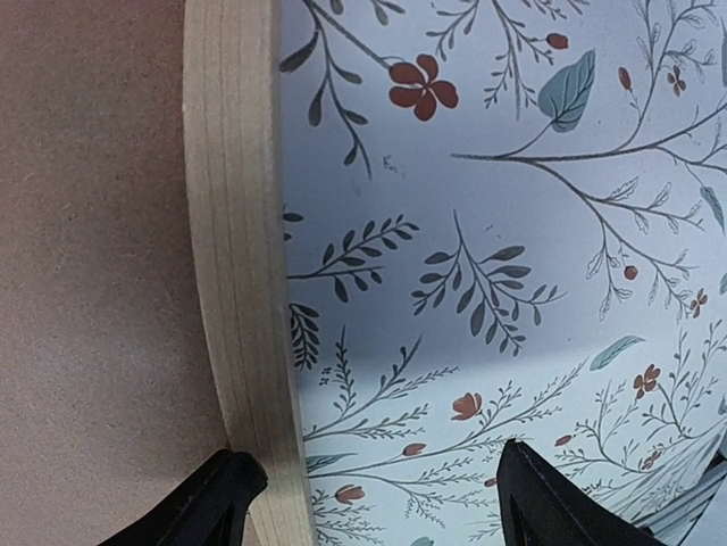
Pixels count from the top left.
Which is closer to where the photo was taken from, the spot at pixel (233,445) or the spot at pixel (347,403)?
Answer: The spot at pixel (233,445) is closer to the camera.
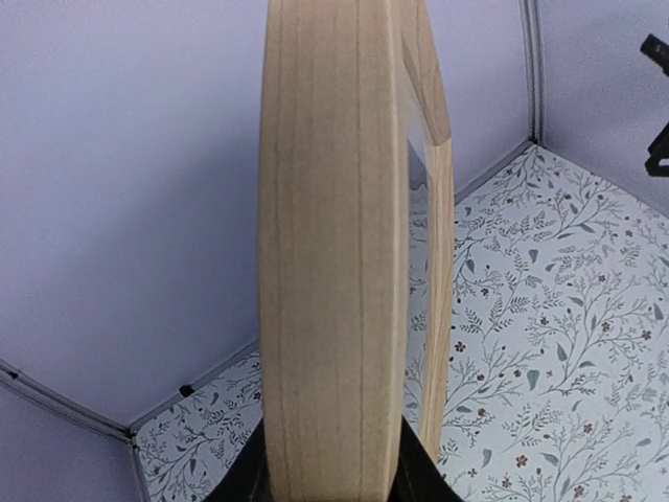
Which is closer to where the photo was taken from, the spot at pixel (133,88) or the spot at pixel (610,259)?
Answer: The spot at pixel (133,88) is closer to the camera.
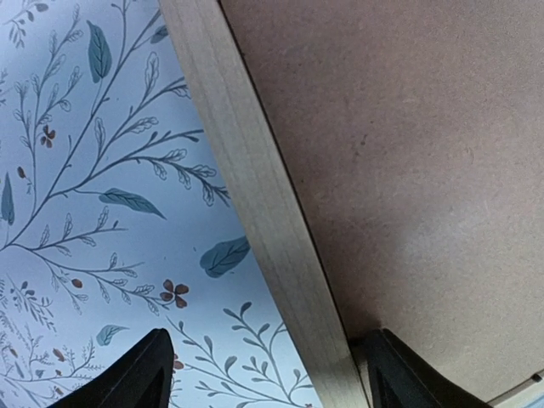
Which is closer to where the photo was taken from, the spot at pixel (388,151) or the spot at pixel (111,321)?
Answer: The spot at pixel (388,151) is closer to the camera.
